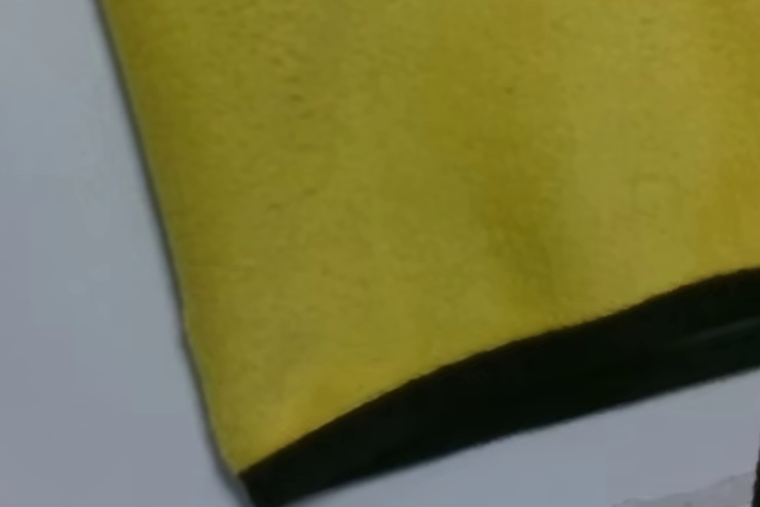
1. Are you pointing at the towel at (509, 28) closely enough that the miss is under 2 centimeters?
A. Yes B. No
B. No
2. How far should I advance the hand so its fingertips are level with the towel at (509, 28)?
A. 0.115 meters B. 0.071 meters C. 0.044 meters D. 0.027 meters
A. 0.115 meters
